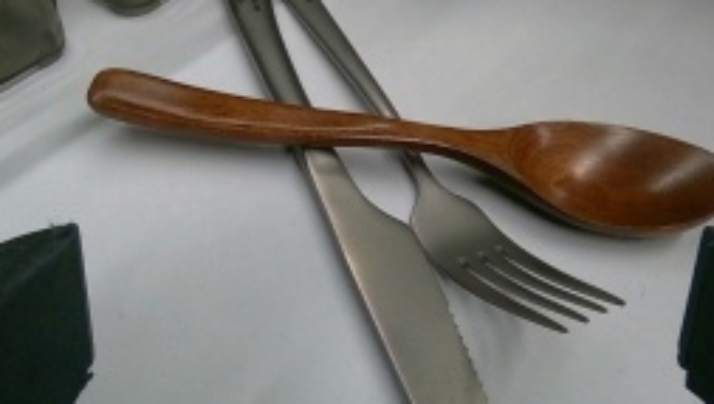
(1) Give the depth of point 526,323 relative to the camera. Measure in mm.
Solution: Estimated at 157 millimeters.
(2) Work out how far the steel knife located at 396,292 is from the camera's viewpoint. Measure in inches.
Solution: It's about 6.0 inches away.
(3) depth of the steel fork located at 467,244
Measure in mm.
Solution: The steel fork located at 467,244 sits about 166 millimeters away.
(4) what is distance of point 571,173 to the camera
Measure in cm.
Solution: Approximately 17.6 centimeters.
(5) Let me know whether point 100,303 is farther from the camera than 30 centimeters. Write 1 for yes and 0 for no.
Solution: 0
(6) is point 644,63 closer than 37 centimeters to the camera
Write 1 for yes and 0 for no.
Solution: 1
